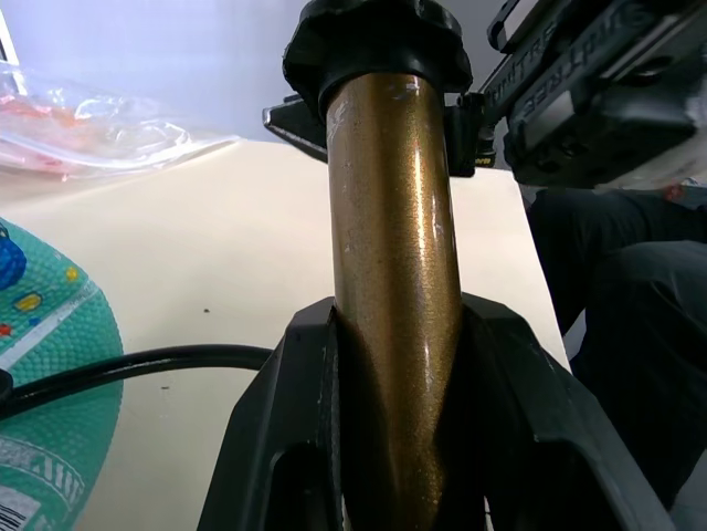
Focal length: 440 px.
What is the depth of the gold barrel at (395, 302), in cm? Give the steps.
Physical size ≈ 2.2 cm
Edge pixels: (337, 305), (459, 299)
Size in the image = √((459 − 337)² + (305 − 299)²) = 122 px
Depth = focal length × physical size ÷ size in the image = 440 × 2.2 ÷ 122 = 7.9 cm
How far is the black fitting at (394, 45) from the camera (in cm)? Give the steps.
Physical size ≈ 3.5 cm
Edge pixels: (283, 67), (461, 32)
Size in the image = √((461 − 283)² + (67 − 32)²) = 181 px
Depth = focal length × physical size ÷ size in the image = 440 × 3.5 ÷ 181 = 8.5 cm
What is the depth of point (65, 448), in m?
0.122
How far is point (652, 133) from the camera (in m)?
0.088
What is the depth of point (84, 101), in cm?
53.7
